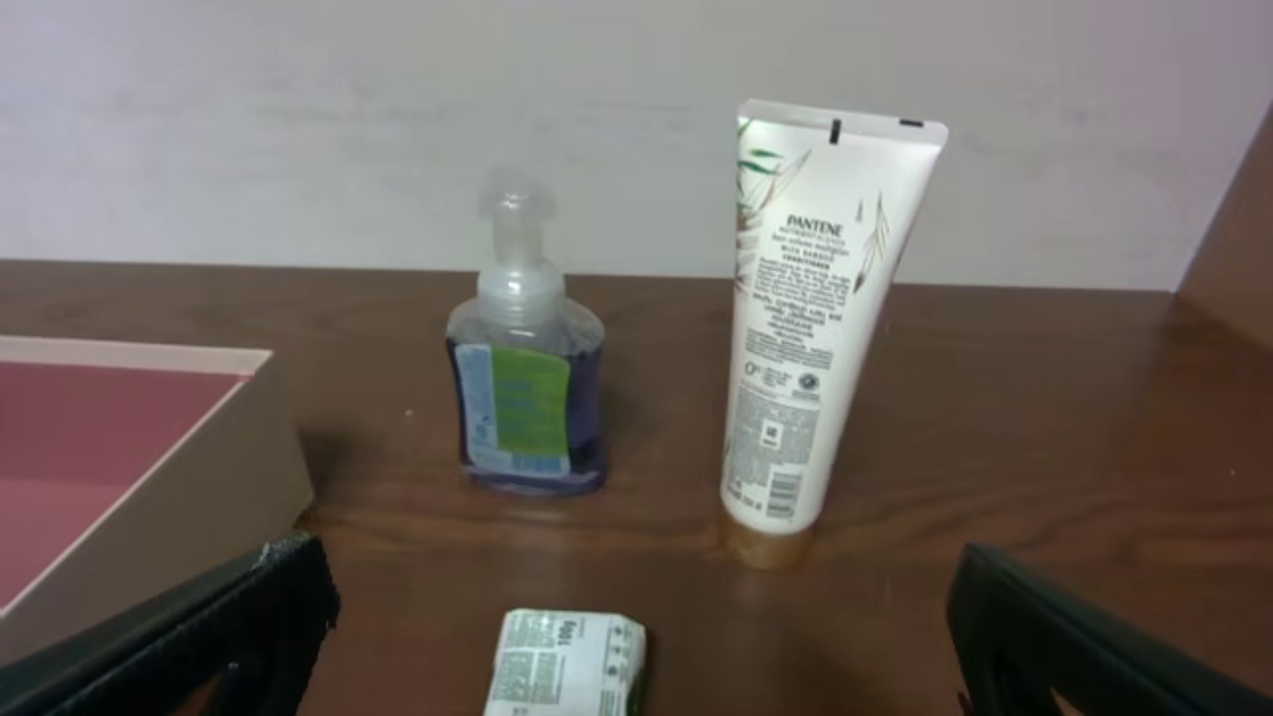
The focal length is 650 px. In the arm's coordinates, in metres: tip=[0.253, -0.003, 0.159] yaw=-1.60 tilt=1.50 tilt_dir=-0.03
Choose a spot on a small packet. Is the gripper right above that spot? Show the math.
Small packet: pixel (571, 663)
Spot straight below the gripper: below the picture
Error right in the picture ≈ -0.024 m
Error up in the picture ≈ 0.088 m
Picture right, in the arm's axes = (cos(yaw), sin(yaw)) = (cos(-1.60), sin(-1.60)) = (-0.029, -1.000)
Picture up, in the arm's axes = (-sin(yaw), cos(yaw)) = (1.000, -0.029)
Move = error right · picture right + error up · picture up = -0.024 · (-0.029, -1.000) + 0.088 · (1.000, -0.029) = (0.089, 0.021) m
Target = tip + move = (0.253, -0.003) + (0.089, 0.021) = (0.342, 0.018) m
Length of the move = √(0.089² + 0.021²) = 0.091 m
Lined up (within 0.02 m)? 0.091 ≥ 0.02, so no
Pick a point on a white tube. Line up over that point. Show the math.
White tube: pixel (820, 321)
Spot straight below the gripper: below the picture
Error right in the picture ≈ 0.072 m
Error up in the picture ≈ 0.162 m
Picture right, in the arm's axes = (cos(yaw), sin(yaw)) = (cos(-1.60), sin(-1.60)) = (-0.029, -1.000)
Picture up, in the arm's axes = (-sin(yaw), cos(yaw)) = (1.000, -0.029)
Move = error right · picture right + error up · picture up = 0.072 · (-0.029, -1.000) + 0.162 · (1.000, -0.029) = (0.160, -0.077) m
Target = tip + move = (0.253, -0.003) + (0.160, -0.077) = (0.413, -0.080) m
Length of the move = √(0.160² + (-0.077)²) = 0.178 m
Lined up to begin with (within 0.02 m)? 0.178 ≥ 0.02, so no
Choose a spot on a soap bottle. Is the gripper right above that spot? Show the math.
Soap bottle: pixel (528, 378)
Spot straight below the gripper: below the picture
Error right in the picture ≈ -0.052 m
Error up in the picture ≈ 0.202 m
Picture right, in the arm's axes = (cos(yaw), sin(yaw)) = (cos(-1.60), sin(-1.60)) = (-0.029, -1.000)
Picture up, in the arm's axes = (-sin(yaw), cos(yaw)) = (1.000, -0.029)
Move = error right · picture right + error up · picture up = -0.052 · (-0.029, -1.000) + 0.202 · (1.000, -0.029) = (0.204, 0.046) m
Target = tip + move = (0.253, -0.003) + (0.204, 0.046) = (0.457, 0.043) m
Length of the move = √(0.204² + 0.046²) = 0.209 m
Lined up (within 0.02 m)? 0.209 ≥ 0.02, so no
